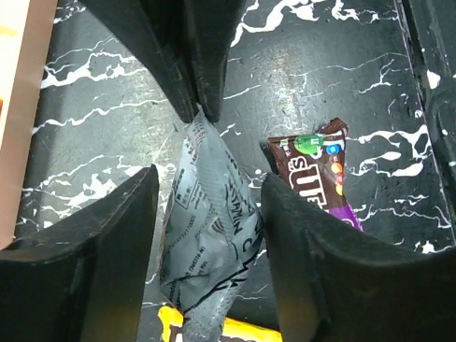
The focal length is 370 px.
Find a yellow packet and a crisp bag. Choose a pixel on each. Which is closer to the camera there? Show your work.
Yellow packet: at (241, 336), depth ≈ 26.1 cm
Crisp bag: at (214, 236), depth ≈ 11.4 cm
Depths: 11.4 < 26.1
Answer: crisp bag
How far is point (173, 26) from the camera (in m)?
0.11
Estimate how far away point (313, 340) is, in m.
0.07
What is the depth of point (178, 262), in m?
0.12
